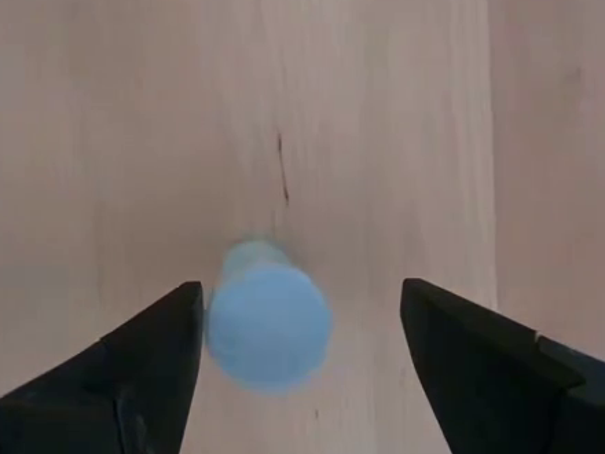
Query: Find the depth of point (574, 117). Answer in centimeters. Format: JSON
Result: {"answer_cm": 16.2}
Query: Find the depth of the small pale bluish-green medicine bottle seen at (267, 328). Answer in centimeters. Format: JSON
Result: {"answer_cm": 9.4}
Query: Find the depth of point (530, 409). Answer in centimeters. Format: JSON
Result: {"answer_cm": 6.6}
Query: Find the depth of point (481, 282). Answer in centimeters. Format: JSON
Result: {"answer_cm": 16.5}
Query: Find the depth of point (513, 357). Answer in centimeters. Format: JSON
Result: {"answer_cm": 7.0}
